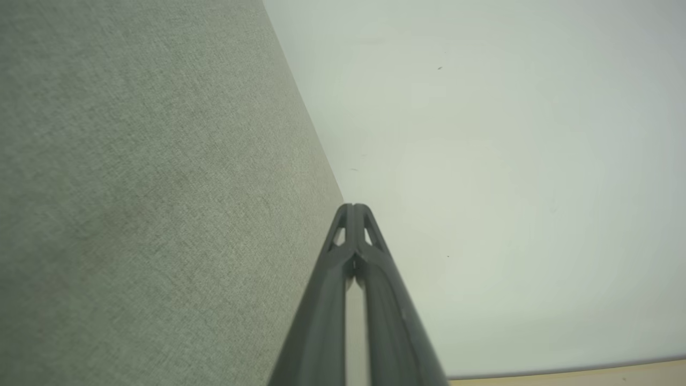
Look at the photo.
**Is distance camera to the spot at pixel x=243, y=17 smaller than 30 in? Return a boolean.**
true

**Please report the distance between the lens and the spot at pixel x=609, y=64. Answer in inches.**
approx. 15.8 in

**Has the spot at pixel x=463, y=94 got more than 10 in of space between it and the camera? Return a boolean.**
true

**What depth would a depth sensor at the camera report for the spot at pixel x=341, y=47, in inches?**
approx. 18.9 in

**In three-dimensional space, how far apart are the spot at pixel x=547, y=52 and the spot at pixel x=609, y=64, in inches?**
approx. 4.1 in

